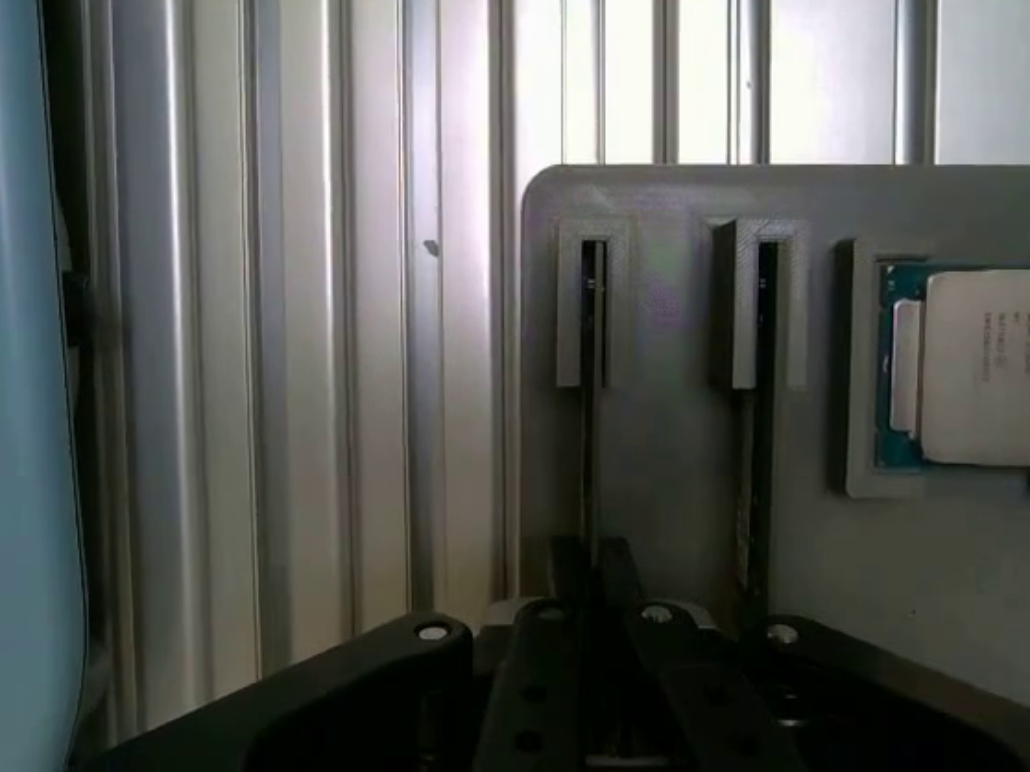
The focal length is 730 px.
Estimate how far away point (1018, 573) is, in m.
0.170
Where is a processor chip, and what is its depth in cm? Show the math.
Location: (1008, 337)
Endpoints: (1009, 466), (1014, 271)
Apparent span = sqrt((1014 - 1009)**2 + (466 - 271)**2) = 195 px
Real span ~ 4.2 cm
Distance = focal length * real span / apparent span = 730 * 4.2 / 195 = 15.7 cm
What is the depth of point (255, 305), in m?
0.186
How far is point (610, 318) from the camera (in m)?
0.151
